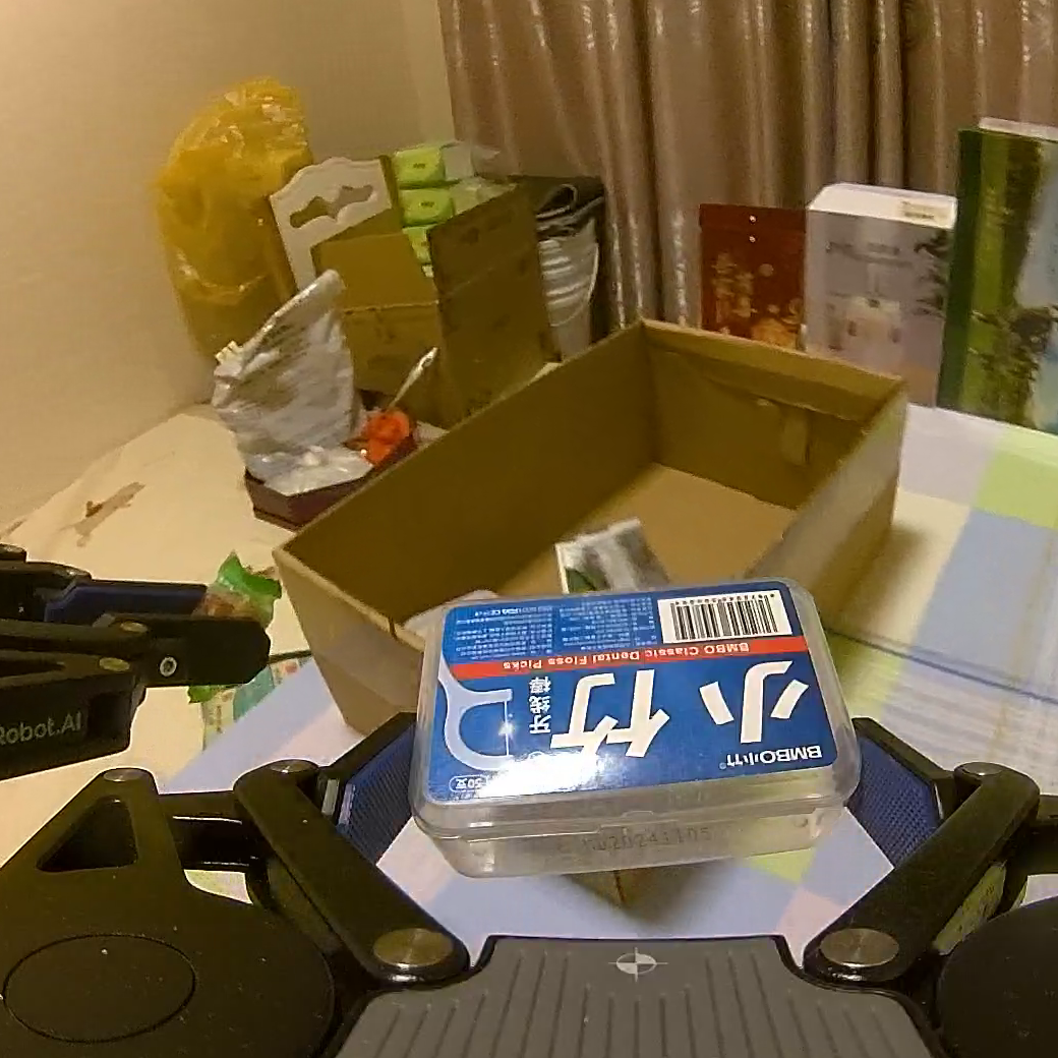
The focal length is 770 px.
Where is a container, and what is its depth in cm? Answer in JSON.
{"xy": [623, 730], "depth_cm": 12.4}
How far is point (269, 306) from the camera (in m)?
1.422
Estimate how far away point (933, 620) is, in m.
0.477
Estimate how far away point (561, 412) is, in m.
0.526
